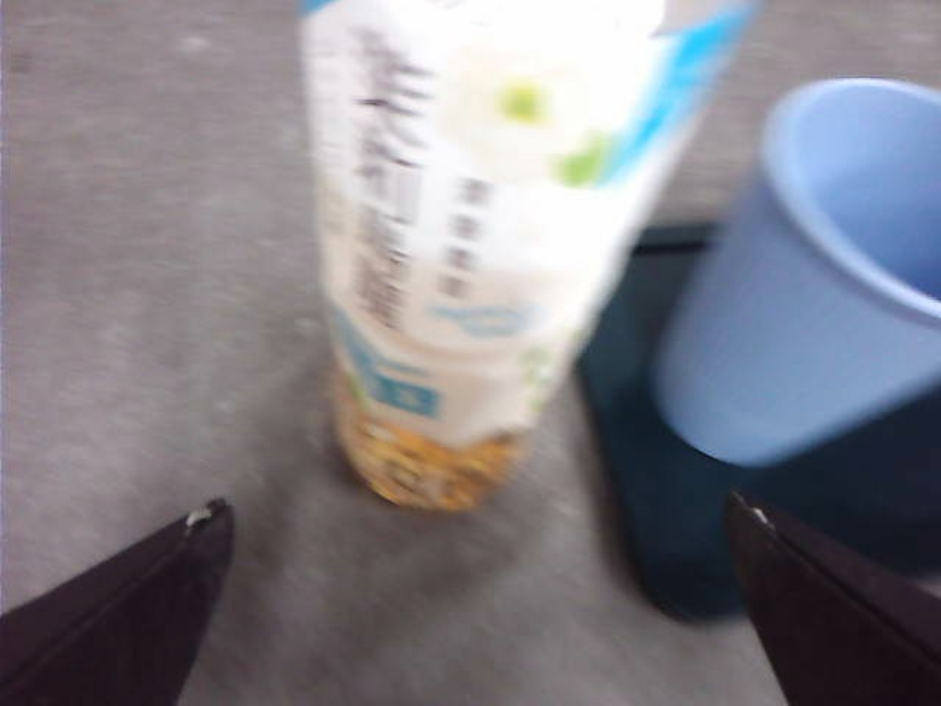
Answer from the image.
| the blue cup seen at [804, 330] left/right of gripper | right |
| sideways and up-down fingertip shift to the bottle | 0 cm right, 7 cm up |
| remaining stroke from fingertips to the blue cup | 6 cm |
